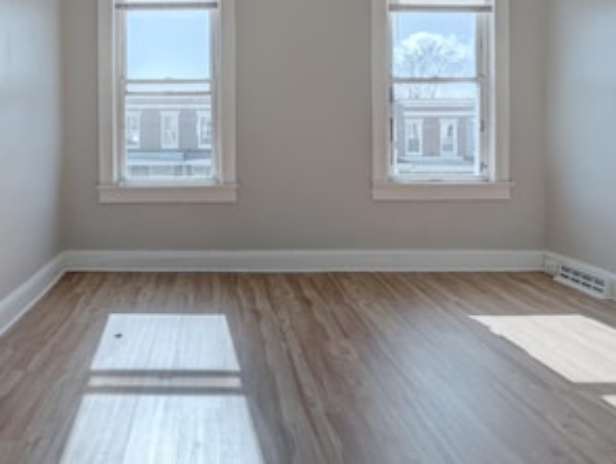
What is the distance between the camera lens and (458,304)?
3833 mm

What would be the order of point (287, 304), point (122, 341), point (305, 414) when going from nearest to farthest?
point (305, 414) → point (122, 341) → point (287, 304)

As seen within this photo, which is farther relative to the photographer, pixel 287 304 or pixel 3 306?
pixel 287 304

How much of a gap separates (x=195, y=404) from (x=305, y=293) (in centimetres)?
168

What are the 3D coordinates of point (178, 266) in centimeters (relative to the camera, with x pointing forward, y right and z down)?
(429, -103, 25)

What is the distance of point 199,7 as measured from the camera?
4.00m

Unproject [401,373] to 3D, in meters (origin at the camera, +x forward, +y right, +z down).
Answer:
(2.74, 0.38, 0.59)

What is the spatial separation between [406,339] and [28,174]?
93.9 inches

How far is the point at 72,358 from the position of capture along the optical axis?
8.61 feet

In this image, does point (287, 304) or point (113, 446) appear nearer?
point (113, 446)

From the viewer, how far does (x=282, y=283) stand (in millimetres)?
4123

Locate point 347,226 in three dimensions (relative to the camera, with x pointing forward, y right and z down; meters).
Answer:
(4.49, 0.27, -0.08)

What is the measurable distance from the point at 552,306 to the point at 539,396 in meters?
1.41

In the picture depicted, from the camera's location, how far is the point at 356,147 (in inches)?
173

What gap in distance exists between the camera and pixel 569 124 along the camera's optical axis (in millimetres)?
4356

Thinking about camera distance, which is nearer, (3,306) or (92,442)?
(92,442)

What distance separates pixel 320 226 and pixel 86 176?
186cm

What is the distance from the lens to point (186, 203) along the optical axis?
167 inches

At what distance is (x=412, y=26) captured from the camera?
4.36 metres

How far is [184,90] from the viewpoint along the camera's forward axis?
13.6ft

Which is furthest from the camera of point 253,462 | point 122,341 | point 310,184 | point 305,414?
point 310,184

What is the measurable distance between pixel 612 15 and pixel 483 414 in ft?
9.32

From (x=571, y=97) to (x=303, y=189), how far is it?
6.66ft
